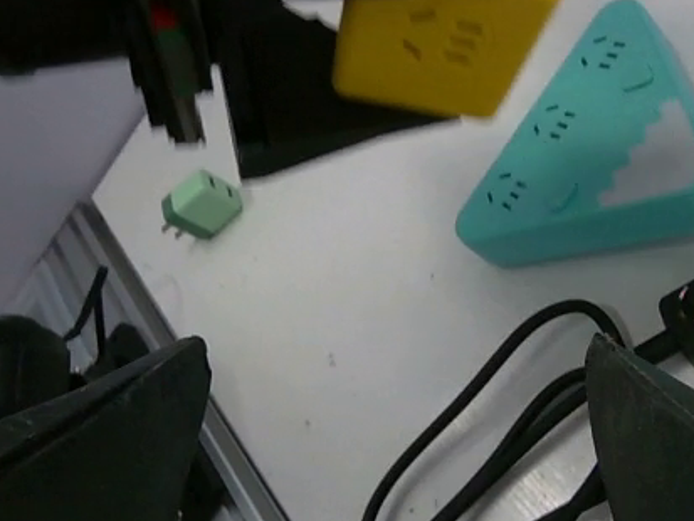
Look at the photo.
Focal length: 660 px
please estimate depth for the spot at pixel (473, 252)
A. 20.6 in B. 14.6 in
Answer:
B
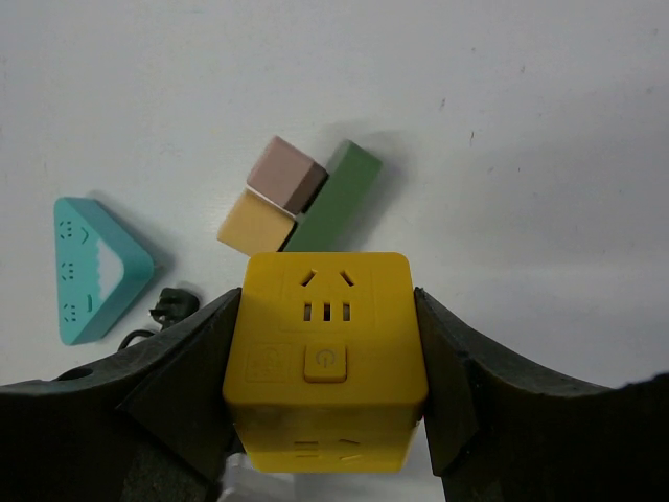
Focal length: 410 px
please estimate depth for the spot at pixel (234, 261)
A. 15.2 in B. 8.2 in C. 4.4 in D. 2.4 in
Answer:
A
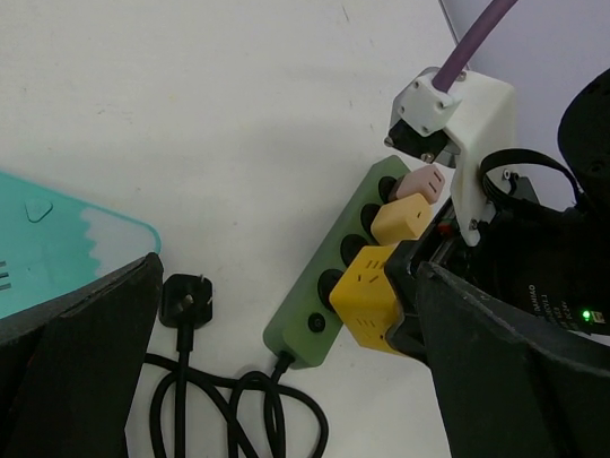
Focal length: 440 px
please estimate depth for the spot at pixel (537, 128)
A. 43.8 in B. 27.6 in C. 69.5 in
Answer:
B
